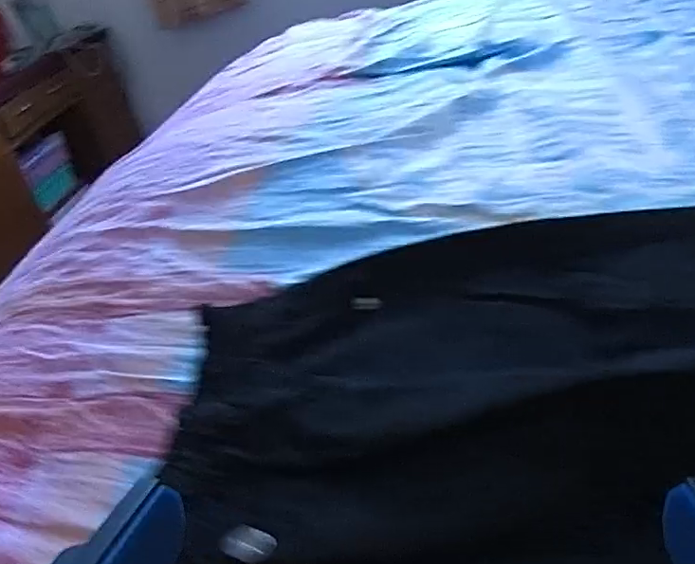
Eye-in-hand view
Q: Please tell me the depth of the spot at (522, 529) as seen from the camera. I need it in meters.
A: 0.192 meters
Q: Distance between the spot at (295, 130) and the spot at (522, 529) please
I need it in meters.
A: 0.491 meters
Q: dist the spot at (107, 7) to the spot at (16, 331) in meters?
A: 2.286 meters
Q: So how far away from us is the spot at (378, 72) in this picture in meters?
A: 0.765 meters
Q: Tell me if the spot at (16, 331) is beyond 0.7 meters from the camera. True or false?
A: False
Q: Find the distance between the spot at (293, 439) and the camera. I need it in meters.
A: 0.252 meters
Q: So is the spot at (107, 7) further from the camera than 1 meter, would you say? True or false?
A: True
